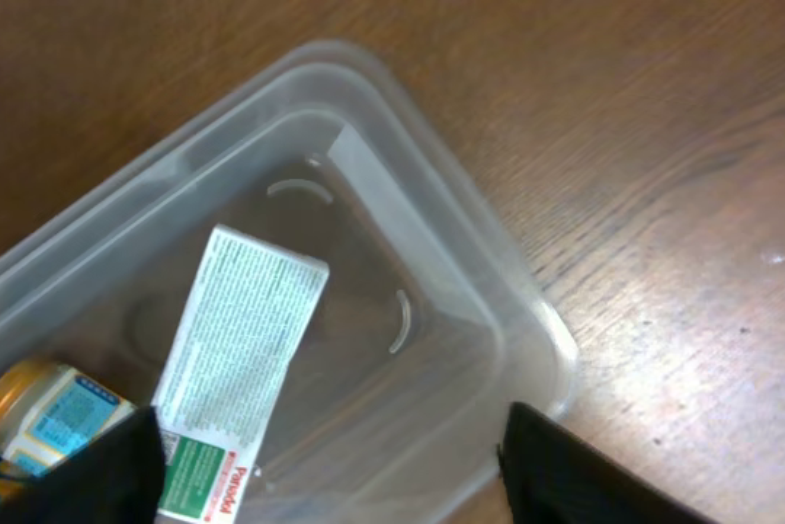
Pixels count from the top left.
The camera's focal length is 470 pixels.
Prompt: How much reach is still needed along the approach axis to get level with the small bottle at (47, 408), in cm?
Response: Estimated 6.6 centimetres.

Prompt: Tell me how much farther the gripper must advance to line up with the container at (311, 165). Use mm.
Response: Roughly 156 millimetres ahead of the tips.

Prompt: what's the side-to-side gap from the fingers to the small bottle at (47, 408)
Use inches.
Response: 4.4 inches to the left, approximately.

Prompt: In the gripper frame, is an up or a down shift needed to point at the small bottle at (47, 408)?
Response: Go down.

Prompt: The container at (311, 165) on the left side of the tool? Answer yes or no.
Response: yes

